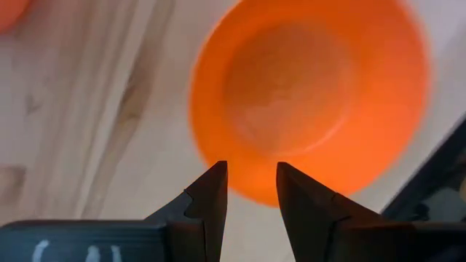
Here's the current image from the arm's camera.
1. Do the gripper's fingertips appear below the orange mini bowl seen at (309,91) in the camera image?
yes
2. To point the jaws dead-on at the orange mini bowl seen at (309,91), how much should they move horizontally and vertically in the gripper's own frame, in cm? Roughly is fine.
right 4 centimeters, up 3 centimeters
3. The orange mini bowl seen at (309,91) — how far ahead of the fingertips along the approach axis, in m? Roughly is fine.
approximately 0.07 meters
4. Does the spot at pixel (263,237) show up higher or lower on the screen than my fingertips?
lower
